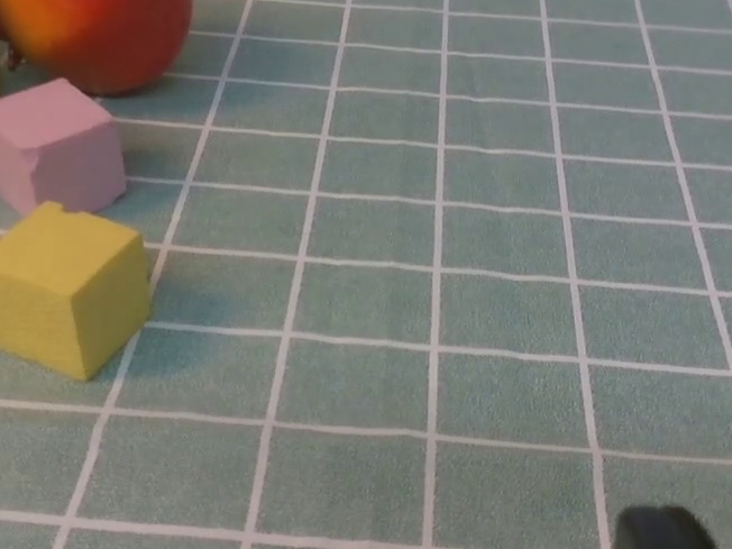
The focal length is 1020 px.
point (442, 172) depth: 40.4 cm
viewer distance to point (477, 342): 33.0 cm
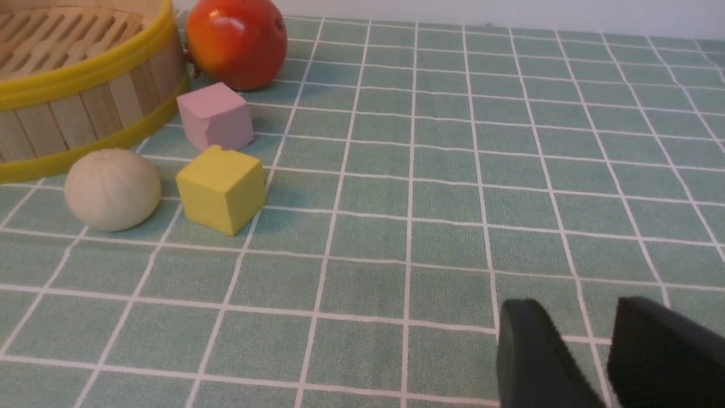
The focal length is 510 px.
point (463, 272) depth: 29.6 cm
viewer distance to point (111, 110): 34.3 cm
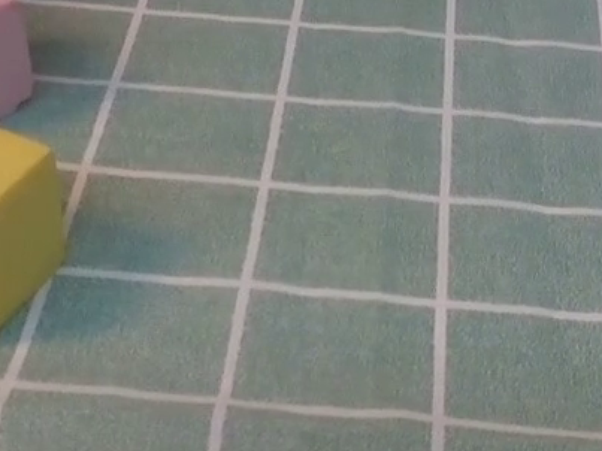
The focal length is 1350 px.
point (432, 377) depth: 30.9 cm
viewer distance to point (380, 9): 42.7 cm
